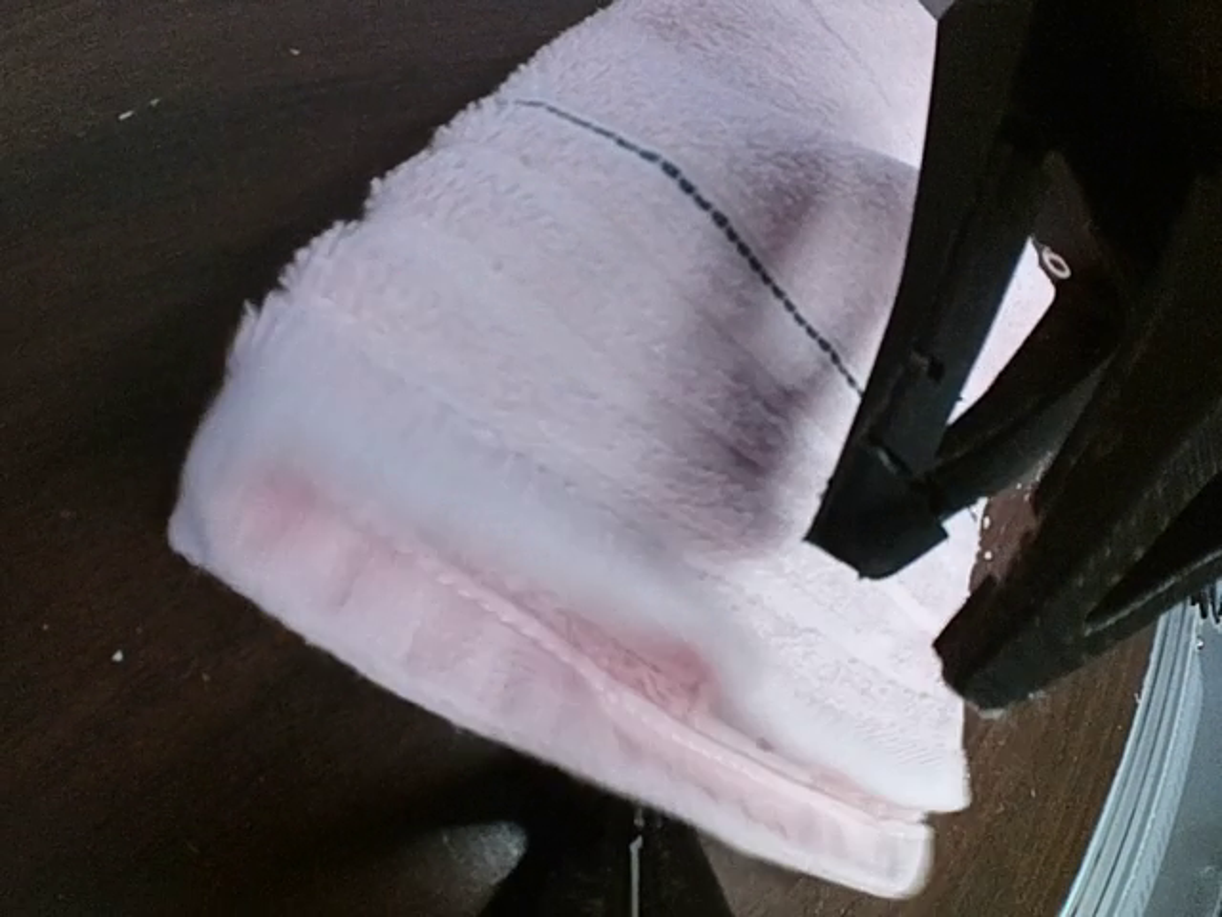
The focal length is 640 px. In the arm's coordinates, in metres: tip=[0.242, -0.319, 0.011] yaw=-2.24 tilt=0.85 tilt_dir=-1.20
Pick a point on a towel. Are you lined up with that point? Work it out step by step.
Towel: at (631, 606)
Spot straight below the gripper: (634, 810)
Offset right in the image ≈ -0.008 m
Offset up in the image ≈ 0.032 m
Image right, in the arm's axes = (cos(yaw), sin(yaw)) = (cos(-2.24), sin(-2.24)) = (-0.620, -0.784)
Image up, in the arm's axes = (-sin(yaw), cos(yaw)) = (0.784, -0.620)
Move = offset right * image right + offset up * image up = -0.008 * (-0.620, -0.784) + 0.032 * (0.784, -0.620) = (0.030, -0.014) m
Target = tip + move = (0.242, -0.319) + (0.030, -0.014) = (0.272, -0.333) m
Length of the move = sqrt(0.030^2 + (-0.014)^2) = 0.033 m
Lined up (within 0.02 m)? 0.033 >= 0.02, so no
